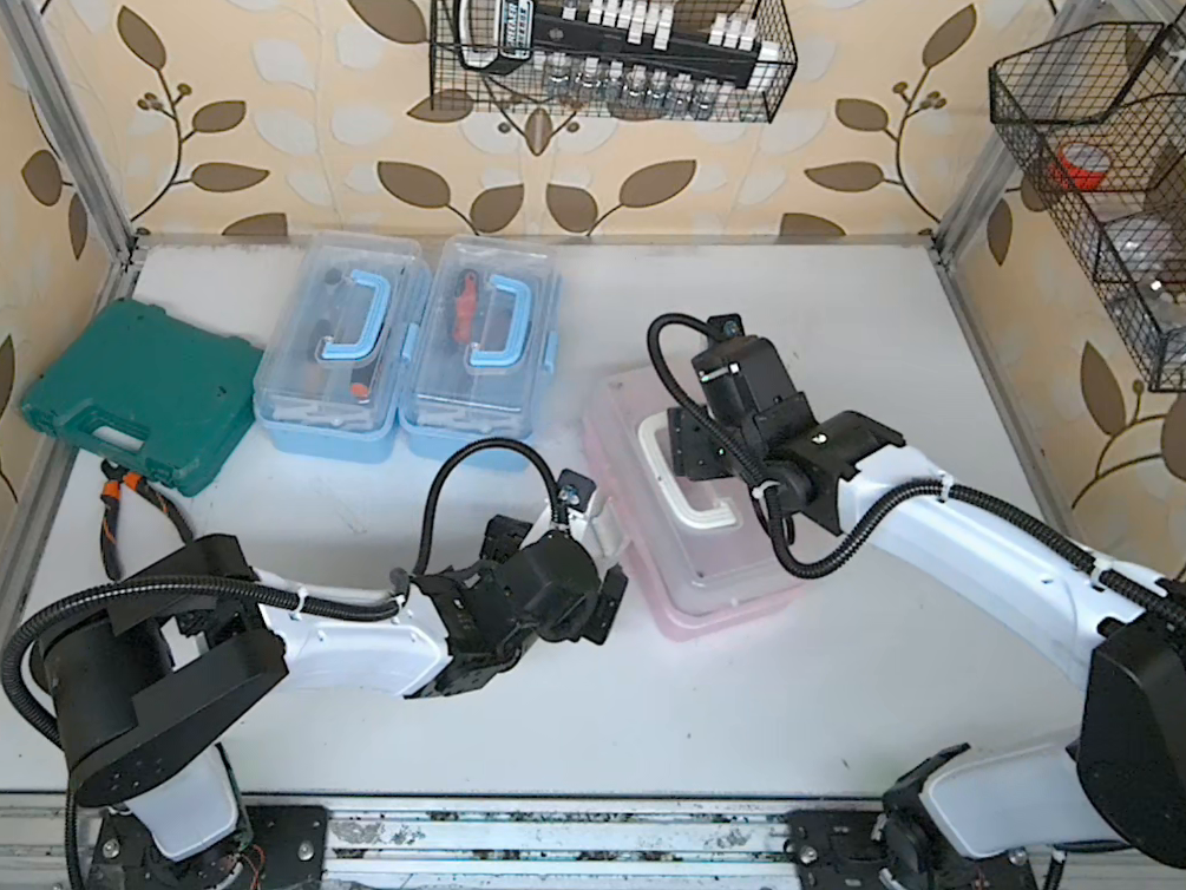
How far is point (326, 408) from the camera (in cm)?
94.3
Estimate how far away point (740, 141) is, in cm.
113.2
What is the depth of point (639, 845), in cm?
76.4
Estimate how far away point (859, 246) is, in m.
1.227
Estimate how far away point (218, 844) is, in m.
0.636
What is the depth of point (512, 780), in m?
0.793
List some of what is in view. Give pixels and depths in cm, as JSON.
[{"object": "black socket set holder", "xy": [499, 20], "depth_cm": 87.1}, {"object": "orange screwdriver far box", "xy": [464, 308], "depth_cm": 105.0}, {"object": "red tape roll", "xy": [1082, 178], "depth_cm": 82.8}, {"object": "green tool case", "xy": [179, 393], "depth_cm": 100.3}]
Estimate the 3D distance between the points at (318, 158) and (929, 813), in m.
0.951
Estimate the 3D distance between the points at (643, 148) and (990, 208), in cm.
48.8
